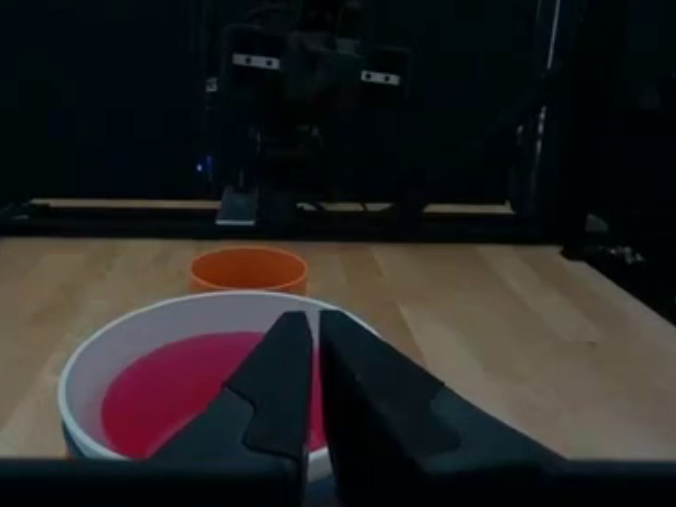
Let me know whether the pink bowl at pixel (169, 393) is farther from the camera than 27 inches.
no

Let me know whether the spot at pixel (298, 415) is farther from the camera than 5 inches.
no

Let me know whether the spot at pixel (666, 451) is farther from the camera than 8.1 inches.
yes

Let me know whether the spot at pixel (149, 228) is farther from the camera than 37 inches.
no

